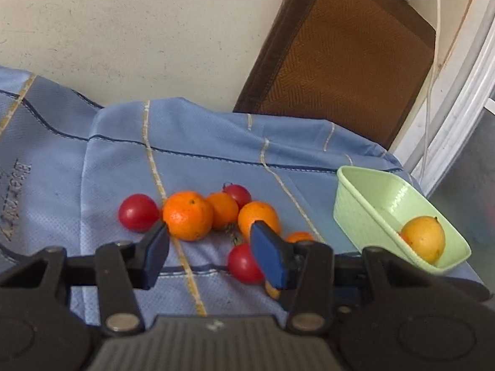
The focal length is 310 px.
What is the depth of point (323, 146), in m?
0.494
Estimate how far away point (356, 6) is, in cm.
36.9
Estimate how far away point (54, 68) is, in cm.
34.2
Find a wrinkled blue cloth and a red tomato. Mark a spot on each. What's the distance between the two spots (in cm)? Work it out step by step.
Wrinkled blue cloth: pixel (68, 157), depth ≈ 25.8 cm
Red tomato: pixel (138, 212), depth ≈ 21.0 cm
Offset across the image ≈ 8.6 cm
Depth offset = 25.8 - 21.0 = 4.8 cm
Straight-line distance = √(offset across the image² + depth offset²) = √(8.6² + 4.8²) = 9.8 cm
